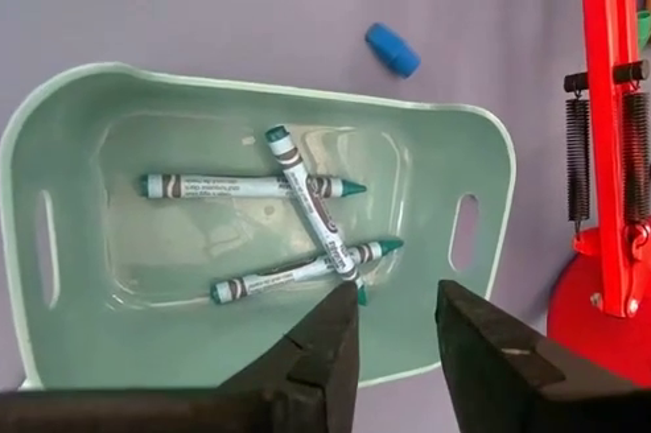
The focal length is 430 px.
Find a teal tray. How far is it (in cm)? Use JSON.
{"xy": [118, 256], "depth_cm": 16.4}
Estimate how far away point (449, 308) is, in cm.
9.3
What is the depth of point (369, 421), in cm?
25.4
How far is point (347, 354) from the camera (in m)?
0.079
